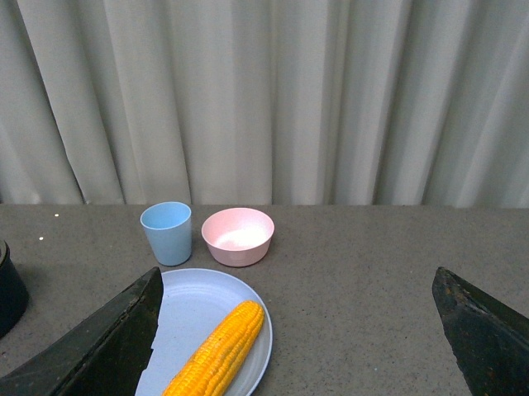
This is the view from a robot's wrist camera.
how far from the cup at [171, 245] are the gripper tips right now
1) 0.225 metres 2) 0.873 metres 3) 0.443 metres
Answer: 3
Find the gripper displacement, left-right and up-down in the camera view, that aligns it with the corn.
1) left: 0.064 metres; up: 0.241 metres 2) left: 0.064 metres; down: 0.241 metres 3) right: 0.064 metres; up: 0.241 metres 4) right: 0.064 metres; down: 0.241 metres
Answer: 2
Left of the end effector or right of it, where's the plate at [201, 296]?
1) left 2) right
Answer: 1
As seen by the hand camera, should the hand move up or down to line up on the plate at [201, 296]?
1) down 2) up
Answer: 1
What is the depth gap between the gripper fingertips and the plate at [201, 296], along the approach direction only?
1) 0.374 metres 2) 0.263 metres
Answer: 2
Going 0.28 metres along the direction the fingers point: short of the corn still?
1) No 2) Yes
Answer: 1
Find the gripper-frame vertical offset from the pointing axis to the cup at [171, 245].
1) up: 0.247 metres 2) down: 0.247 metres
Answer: 2
